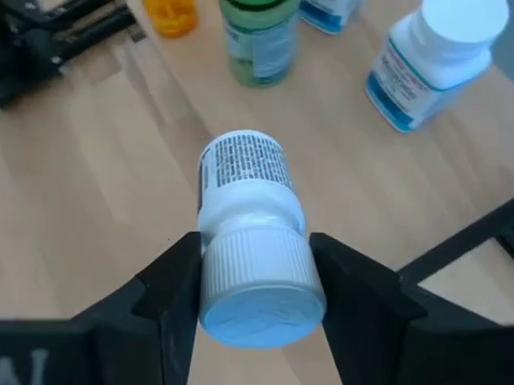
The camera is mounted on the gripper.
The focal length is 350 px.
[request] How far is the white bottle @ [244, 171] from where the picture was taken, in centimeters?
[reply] 10.5 centimeters.
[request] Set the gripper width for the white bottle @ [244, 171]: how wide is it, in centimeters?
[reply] 3.0 centimeters.
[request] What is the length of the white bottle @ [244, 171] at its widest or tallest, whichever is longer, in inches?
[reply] 2.7 inches.
